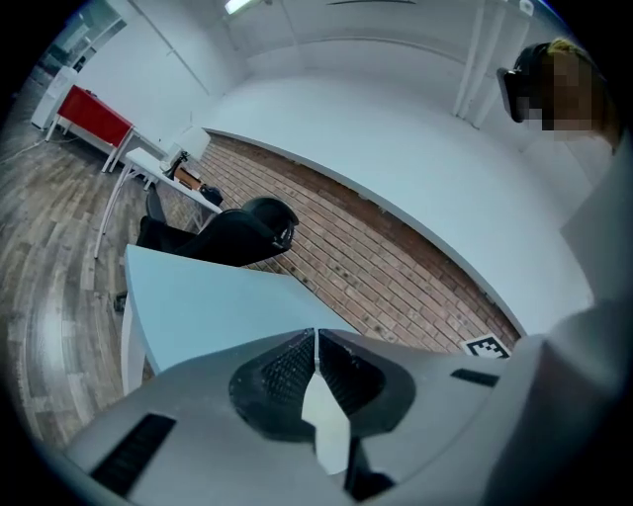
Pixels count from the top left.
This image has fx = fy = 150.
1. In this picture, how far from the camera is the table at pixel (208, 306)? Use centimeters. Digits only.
22.2
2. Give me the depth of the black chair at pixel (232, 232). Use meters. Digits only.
0.492
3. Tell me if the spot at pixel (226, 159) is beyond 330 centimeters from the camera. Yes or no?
No
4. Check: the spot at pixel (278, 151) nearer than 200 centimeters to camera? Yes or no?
Yes
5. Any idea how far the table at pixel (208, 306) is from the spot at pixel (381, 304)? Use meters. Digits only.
0.833
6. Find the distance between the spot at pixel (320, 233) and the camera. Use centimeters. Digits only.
96.1
